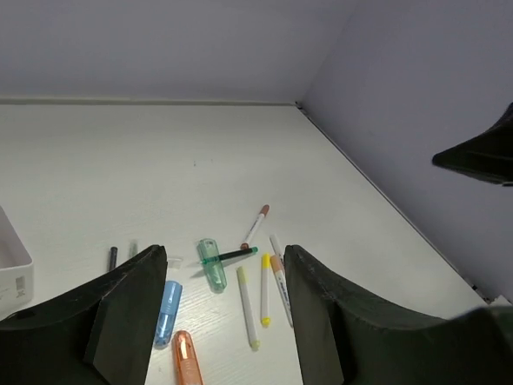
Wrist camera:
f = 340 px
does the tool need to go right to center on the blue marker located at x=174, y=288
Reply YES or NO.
NO

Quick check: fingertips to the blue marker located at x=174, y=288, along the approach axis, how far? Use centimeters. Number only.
12.1

